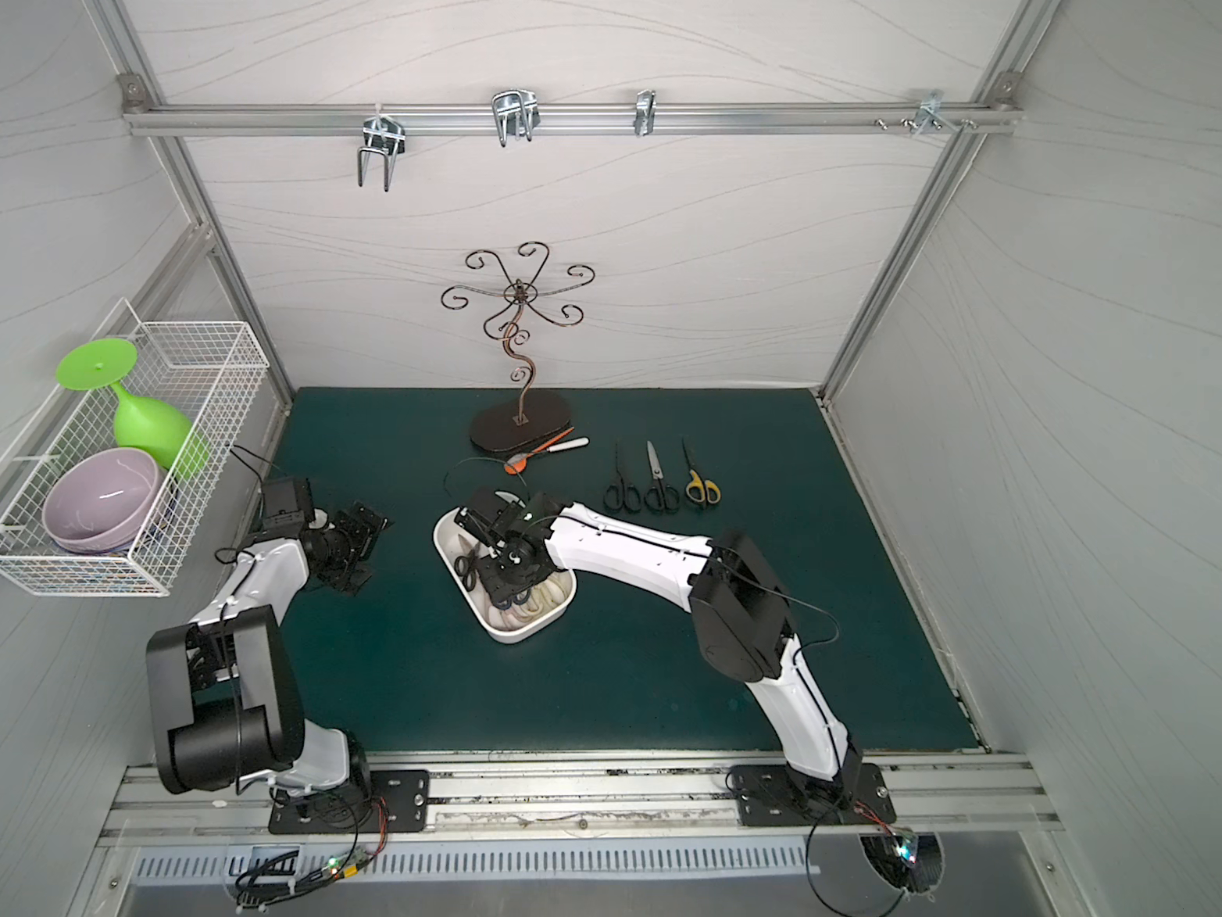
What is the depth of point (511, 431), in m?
1.155
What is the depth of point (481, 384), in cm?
126.2
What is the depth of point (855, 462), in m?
1.182
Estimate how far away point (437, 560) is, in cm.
91.6
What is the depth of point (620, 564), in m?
0.588
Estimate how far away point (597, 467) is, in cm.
111.9
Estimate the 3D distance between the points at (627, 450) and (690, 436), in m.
0.139
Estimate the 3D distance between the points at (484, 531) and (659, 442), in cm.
55.0
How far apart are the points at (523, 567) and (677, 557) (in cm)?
19.5
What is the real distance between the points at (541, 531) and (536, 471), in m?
0.472
